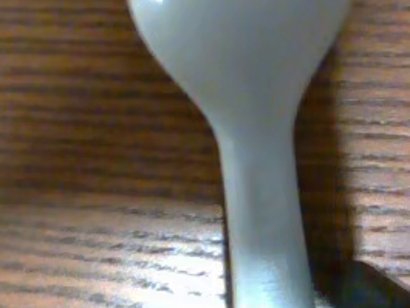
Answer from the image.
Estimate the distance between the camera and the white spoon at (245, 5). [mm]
72 mm.
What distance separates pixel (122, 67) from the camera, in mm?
83 mm.
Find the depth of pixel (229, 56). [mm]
74 mm.
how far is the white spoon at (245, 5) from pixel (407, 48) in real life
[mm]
34 mm.
